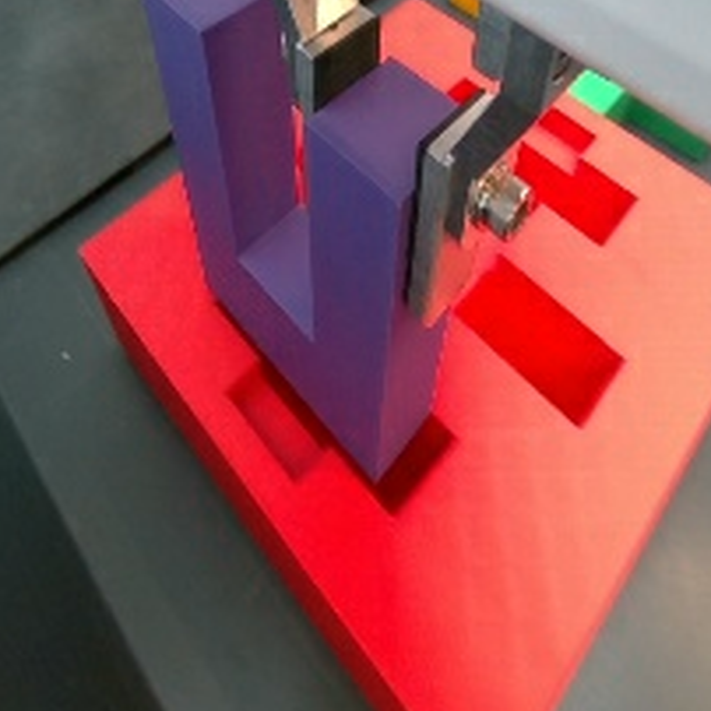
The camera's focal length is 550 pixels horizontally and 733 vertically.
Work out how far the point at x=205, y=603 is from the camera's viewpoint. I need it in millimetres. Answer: 228 millimetres
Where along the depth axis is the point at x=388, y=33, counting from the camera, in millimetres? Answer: 320 millimetres
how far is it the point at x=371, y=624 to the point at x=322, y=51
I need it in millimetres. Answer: 126 millimetres
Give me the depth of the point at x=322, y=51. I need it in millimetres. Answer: 129 millimetres
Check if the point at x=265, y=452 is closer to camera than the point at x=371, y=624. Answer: No
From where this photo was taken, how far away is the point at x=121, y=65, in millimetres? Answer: 340 millimetres
